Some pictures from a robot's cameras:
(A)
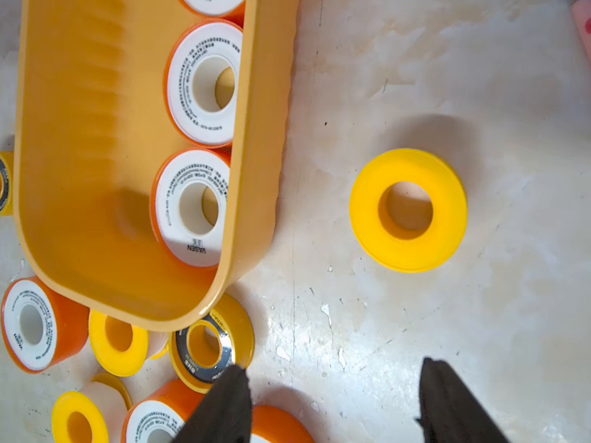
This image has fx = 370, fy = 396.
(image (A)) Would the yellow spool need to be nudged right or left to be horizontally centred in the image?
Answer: left
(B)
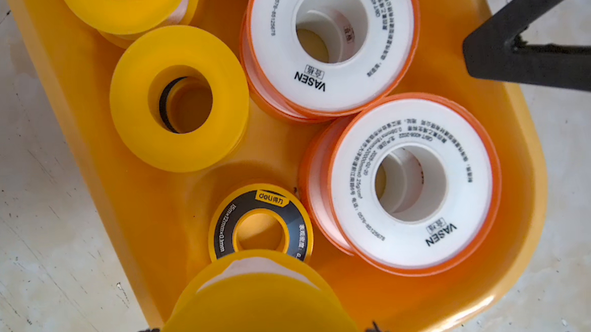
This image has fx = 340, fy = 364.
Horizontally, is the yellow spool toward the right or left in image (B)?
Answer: left
